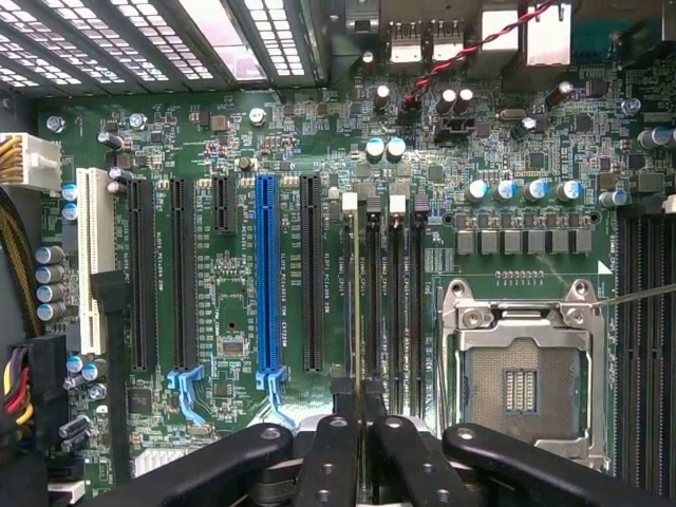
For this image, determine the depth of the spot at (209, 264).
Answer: 7.9 inches
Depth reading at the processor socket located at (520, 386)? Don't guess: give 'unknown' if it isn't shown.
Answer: 7.5 inches
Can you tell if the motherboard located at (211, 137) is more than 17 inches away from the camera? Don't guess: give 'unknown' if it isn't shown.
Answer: no
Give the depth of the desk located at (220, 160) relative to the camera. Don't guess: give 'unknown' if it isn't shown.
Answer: unknown
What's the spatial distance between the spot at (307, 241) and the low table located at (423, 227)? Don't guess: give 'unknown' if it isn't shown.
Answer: unknown
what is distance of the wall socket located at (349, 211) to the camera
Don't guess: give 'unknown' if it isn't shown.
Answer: unknown
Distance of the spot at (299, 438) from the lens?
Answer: 4.1 inches
